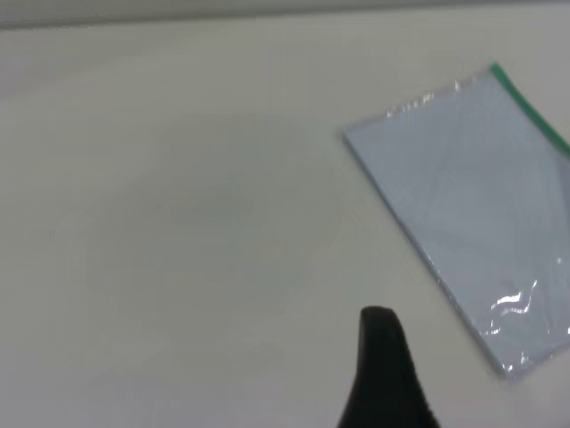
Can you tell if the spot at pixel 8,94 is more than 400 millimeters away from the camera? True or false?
True

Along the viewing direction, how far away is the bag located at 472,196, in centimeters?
59.4 centimeters or so.

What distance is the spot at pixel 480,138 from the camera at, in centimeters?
I'd estimate 62.9 centimeters.

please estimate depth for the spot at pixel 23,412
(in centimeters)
46.2 centimeters.

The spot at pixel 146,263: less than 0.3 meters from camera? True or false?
False

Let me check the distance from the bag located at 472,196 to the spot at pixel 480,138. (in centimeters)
roughly 7.9 centimeters

